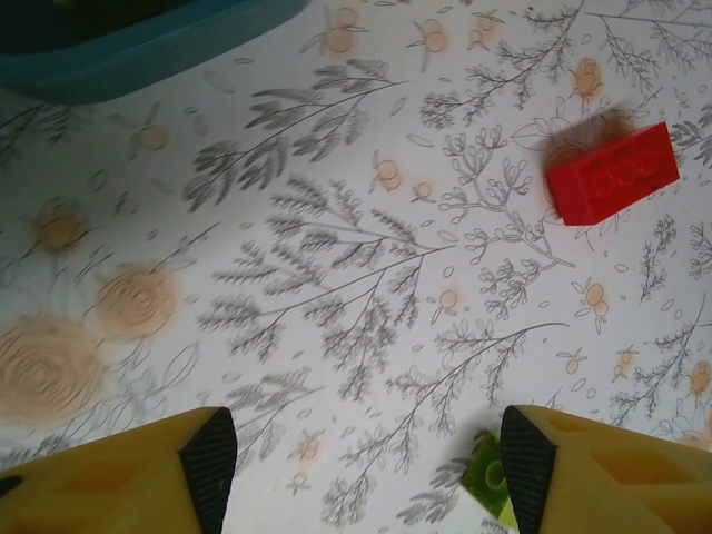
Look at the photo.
| the red lego at (613, 172) tip-to-tip length | 2.7in |
| real distance the light green lego at (487, 487) to the red lego at (613, 172) | 6.6in |
| the red lego at (613, 172) est. width | 1.3in |
